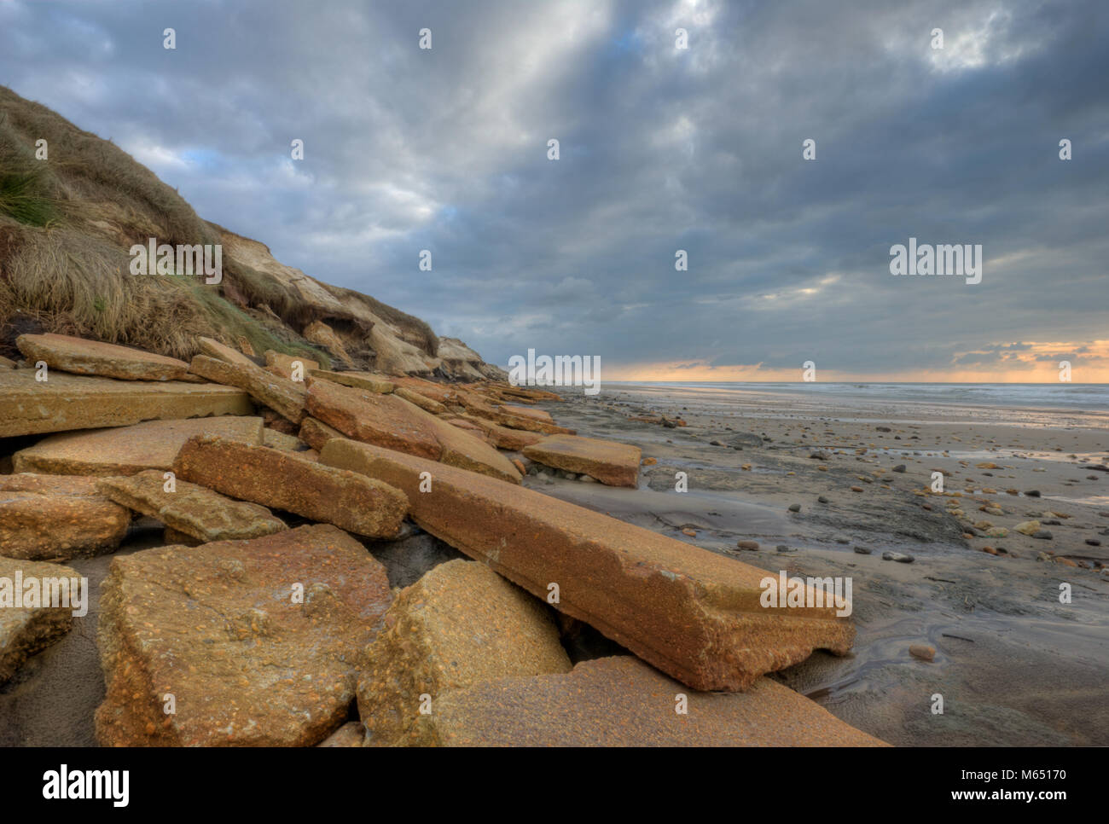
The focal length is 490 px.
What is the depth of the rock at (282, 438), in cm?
337.3
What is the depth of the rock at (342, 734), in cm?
130.4
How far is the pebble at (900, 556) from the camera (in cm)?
313.7
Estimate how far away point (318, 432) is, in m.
3.316
